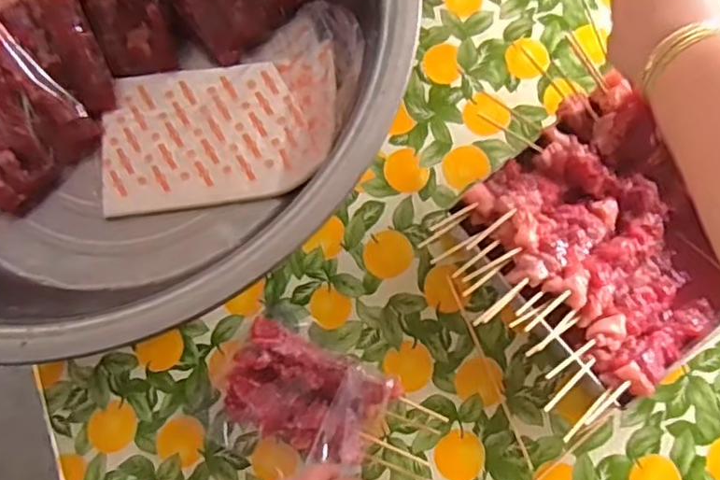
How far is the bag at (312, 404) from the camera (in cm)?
57.1
